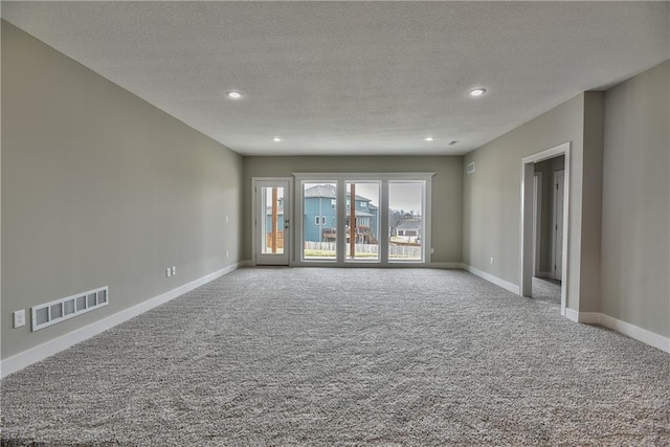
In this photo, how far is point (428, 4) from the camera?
1.96 m

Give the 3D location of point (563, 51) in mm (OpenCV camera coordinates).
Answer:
(1848, -1387, 2514)

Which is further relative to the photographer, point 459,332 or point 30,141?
point 459,332

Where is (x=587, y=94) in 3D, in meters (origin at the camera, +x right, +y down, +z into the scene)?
(2.69, -1.37, 3.31)

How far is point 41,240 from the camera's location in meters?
2.44

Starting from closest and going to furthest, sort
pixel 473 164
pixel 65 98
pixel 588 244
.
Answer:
pixel 65 98
pixel 588 244
pixel 473 164

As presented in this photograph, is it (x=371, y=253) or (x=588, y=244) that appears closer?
(x=588, y=244)

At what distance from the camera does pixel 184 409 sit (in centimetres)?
181

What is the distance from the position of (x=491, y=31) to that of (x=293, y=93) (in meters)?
1.95

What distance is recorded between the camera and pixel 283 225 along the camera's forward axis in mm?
7109

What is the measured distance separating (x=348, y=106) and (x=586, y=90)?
2.55 metres

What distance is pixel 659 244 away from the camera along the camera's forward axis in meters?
2.75

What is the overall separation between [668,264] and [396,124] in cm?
323

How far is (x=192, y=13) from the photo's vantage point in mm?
2043

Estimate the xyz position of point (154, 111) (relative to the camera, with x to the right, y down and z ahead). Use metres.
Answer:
(-2.23, -1.38, 3.84)

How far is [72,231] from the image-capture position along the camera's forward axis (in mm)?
2729

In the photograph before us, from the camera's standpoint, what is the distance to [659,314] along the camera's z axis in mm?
2738

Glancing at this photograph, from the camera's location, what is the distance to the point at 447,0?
1916 mm

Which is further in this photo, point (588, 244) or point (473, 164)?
point (473, 164)

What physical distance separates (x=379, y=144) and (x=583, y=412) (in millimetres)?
4807

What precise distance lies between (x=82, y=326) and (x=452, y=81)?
419 centimetres

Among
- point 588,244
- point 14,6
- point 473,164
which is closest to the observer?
point 14,6

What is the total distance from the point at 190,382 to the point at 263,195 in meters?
5.35
